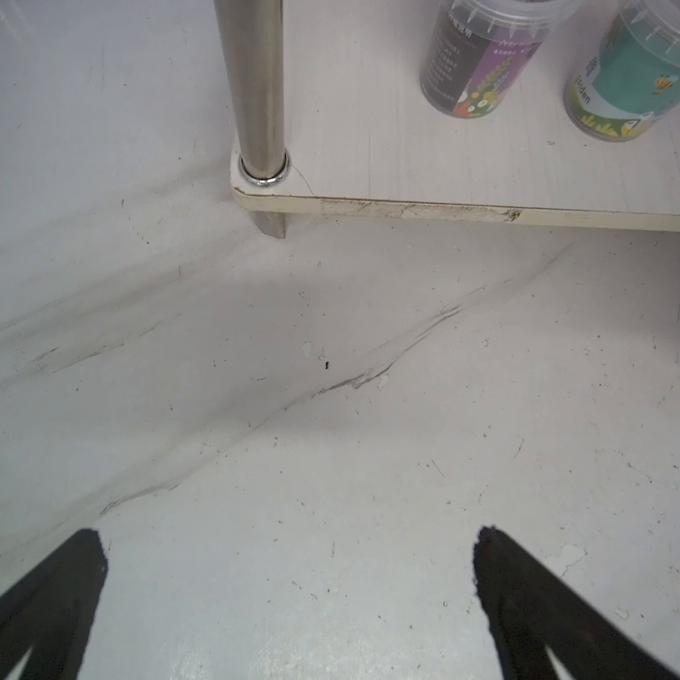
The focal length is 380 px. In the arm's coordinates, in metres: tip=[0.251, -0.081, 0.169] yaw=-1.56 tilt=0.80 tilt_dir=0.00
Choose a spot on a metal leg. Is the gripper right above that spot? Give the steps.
Metal leg: pixel (247, 43)
Spot straight below the gripper: (291, 505)
Gap right in the image ≈ -0.017 m
Gap up in the image ≈ 0.165 m
Image right, in the arm's axes = (cos(yaw), sin(yaw)) = (cos(-1.56), sin(-1.56)) = (0.011, -1.000)
Image up, in the arm's axes = (-sin(yaw), cos(yaw)) = (1.000, 0.011)
Move = gap right · image right + gap up · image up = -0.017 · (0.011, -1.000) + 0.165 · (1.000, 0.011) = (0.165, 0.019) m
Target = tip + move = (0.251, -0.081) + (0.165, 0.019) = (0.416, -0.062) m
Distance to move = √(0.165² + 0.019²) = 0.166 m
Lined up (within 0.02 m)? 0.166 ≥ 0.02, so no
